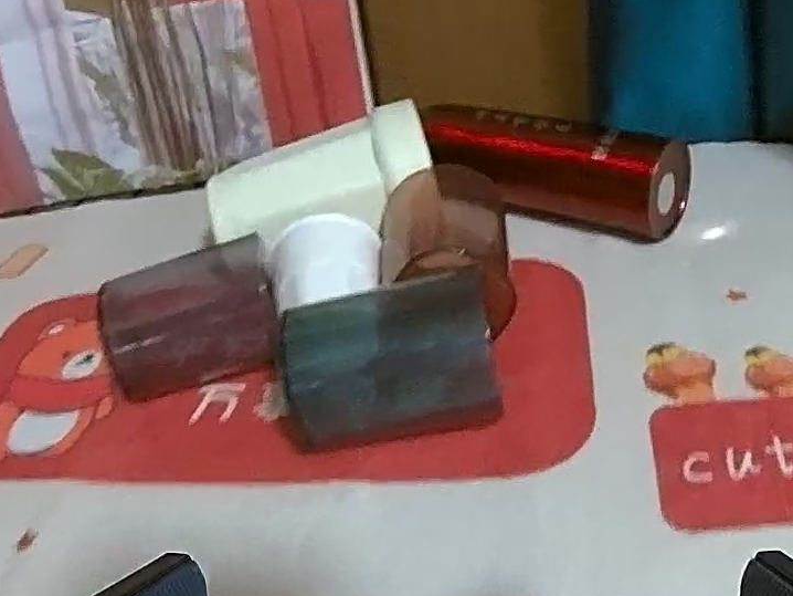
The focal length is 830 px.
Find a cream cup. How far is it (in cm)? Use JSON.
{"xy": [314, 184], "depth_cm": 45.0}
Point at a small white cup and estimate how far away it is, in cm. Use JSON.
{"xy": [325, 255], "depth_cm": 40.3}
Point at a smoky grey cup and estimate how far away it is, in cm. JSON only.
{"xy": [391, 372], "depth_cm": 34.0}
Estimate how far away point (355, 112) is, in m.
0.804
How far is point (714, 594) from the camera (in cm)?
28.5
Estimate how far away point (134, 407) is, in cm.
40.8
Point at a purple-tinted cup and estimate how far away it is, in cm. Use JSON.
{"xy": [187, 322], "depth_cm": 39.3}
